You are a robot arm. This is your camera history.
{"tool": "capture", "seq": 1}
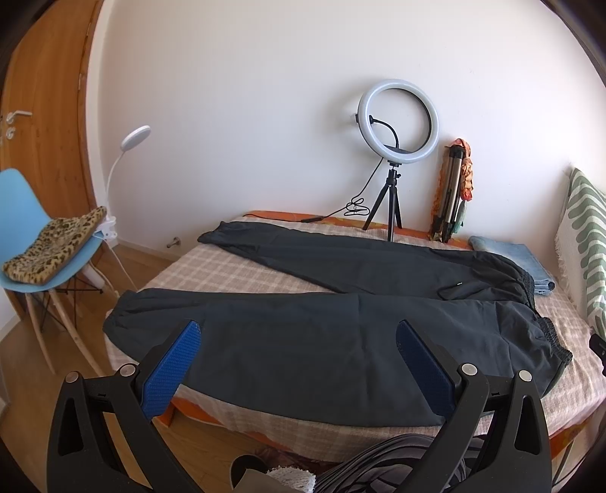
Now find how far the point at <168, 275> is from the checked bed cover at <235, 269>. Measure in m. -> 0.164 m
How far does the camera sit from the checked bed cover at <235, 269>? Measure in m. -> 0.492 m
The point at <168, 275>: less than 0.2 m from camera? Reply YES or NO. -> NO
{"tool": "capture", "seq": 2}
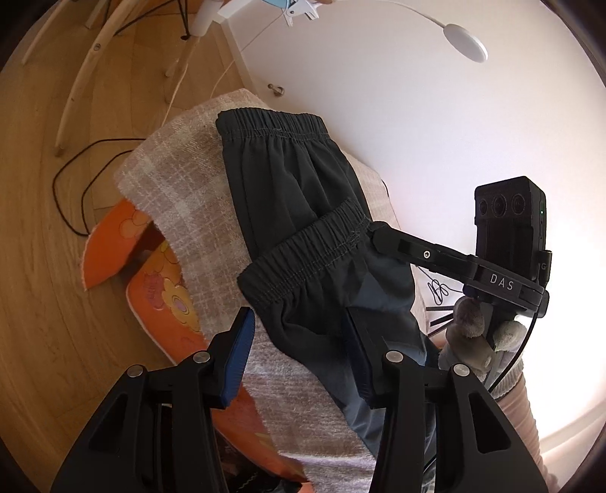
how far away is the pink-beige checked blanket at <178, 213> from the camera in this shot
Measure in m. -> 0.159 m
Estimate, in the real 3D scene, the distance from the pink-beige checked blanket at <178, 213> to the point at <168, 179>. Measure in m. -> 0.028 m
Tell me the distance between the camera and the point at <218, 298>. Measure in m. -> 0.164 m
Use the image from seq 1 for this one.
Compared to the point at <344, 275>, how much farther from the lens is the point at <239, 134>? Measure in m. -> 0.277 m
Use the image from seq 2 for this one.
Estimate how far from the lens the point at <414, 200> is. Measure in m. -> 0.660 m
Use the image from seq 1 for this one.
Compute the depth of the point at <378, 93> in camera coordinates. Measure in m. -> 0.504 m
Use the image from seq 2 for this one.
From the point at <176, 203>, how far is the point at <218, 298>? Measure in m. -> 0.079 m
